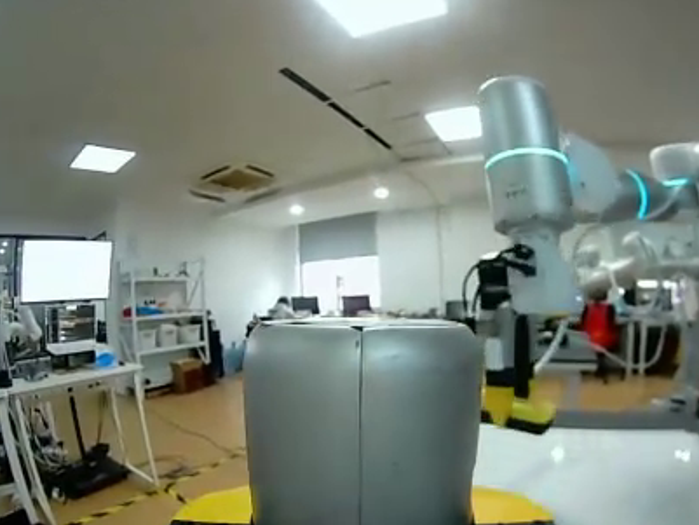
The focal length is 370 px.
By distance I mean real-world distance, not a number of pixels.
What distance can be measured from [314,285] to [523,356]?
5.42 m

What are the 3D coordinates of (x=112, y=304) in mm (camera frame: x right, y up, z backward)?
(-3071, -398, -4059)

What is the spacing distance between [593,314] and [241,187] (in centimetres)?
461.6

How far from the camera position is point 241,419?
301.2 centimetres

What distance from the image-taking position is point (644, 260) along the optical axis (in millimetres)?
1157

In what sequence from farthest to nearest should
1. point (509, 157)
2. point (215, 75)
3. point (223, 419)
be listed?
point (223, 419), point (215, 75), point (509, 157)

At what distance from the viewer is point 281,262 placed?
6107 mm

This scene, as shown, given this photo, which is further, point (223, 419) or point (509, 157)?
point (223, 419)

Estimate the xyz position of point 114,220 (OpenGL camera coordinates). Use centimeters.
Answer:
(-313.9, 70.0, -423.4)

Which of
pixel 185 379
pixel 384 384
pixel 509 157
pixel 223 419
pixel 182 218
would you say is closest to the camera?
pixel 384 384

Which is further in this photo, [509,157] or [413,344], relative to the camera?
[509,157]

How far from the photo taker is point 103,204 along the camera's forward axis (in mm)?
4320

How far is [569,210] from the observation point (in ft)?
1.12

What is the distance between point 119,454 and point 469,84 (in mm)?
3796

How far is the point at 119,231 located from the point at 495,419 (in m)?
5.09

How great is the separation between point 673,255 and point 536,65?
63.62 inches

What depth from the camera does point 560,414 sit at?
2.054 ft

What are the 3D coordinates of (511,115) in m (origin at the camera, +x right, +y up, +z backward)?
(0.174, 0.170, -0.361)

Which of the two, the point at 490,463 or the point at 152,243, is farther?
the point at 152,243

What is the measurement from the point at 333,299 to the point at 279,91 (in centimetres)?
353.8

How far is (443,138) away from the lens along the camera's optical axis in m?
3.47

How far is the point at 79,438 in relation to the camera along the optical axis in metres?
1.65

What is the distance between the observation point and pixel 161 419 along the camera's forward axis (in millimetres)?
2931
